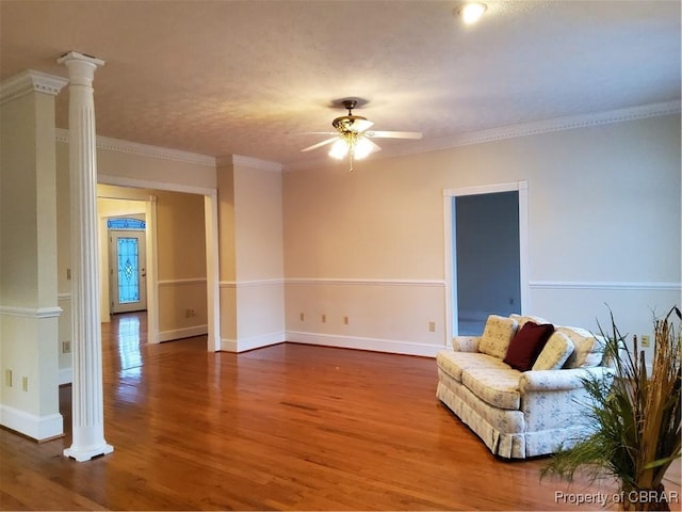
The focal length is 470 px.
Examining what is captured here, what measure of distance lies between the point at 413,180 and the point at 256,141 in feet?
6.74

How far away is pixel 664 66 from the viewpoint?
364 centimetres

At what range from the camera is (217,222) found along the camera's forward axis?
22.1 ft

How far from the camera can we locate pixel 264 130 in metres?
5.24

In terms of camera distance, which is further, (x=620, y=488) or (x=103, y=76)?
(x=103, y=76)

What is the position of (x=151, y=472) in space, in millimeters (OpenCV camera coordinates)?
(-1190, 1357, 2969)

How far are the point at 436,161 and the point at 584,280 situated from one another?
2197 mm

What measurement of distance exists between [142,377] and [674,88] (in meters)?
6.05

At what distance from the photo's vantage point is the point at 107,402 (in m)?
4.43

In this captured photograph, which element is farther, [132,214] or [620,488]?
[132,214]

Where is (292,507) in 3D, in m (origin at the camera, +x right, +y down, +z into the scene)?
(-0.26, 1.34, 2.53)

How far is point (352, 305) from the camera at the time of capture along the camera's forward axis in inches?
266

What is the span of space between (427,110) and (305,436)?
10.4 ft

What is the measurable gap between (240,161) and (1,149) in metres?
3.15

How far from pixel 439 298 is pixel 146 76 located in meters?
4.07

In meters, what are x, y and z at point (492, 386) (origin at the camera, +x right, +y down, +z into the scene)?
(1.02, 0.87, 3.16)

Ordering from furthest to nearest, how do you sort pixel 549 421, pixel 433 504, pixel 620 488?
pixel 549 421 > pixel 433 504 > pixel 620 488

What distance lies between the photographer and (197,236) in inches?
324

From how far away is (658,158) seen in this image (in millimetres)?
4664

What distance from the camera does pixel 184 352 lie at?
22.0 feet

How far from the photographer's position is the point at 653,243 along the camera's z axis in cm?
468

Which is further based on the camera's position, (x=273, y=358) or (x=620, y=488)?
(x=273, y=358)

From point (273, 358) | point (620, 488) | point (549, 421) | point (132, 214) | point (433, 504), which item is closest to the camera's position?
point (620, 488)
